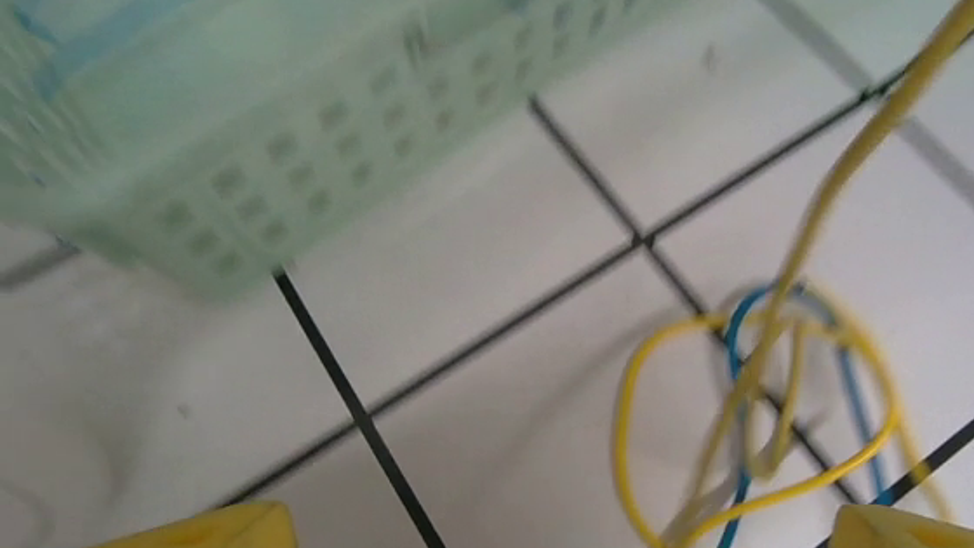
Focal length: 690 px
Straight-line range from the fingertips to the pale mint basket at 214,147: 10.9 cm.
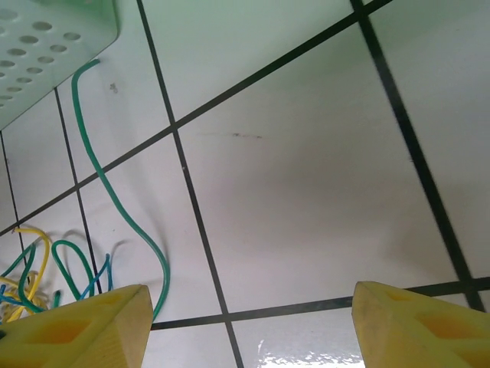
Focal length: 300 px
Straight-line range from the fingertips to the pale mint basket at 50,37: 17.2 cm.
